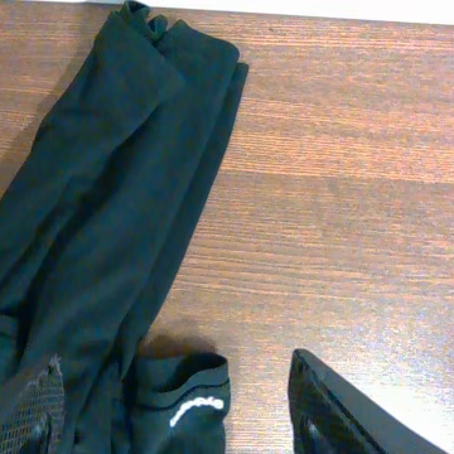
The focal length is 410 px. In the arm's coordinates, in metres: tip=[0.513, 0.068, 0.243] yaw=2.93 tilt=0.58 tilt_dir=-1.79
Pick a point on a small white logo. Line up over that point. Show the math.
Small white logo: pixel (201, 402)
Going straight down, the gripper lands at: (174, 306)
Gap right in the picture ≈ 0.022 m
Gap up in the picture ≈ -0.073 m
Picture right, in the arm's axes = (cos(yaw), sin(yaw)) = (cos(2.93), sin(2.93)) = (-0.978, 0.210)
Picture up, in the arm's axes = (-sin(yaw), cos(yaw)) = (-0.210, -0.978)
Move = gap right × picture right + gap up × picture up = 0.022 × (-0.978, 0.210) + (-0.073) × (-0.210, -0.978) = (-0.006, 0.076) m
Target = tip + move = (0.513, 0.068) + (-0.006, 0.076) = (0.507, 0.144) m
Length of the move = √((-0.006)² + 0.076²) = 0.076 m
Lined up before the move (within 0.02 m)? 0.076 ≥ 0.02, so no
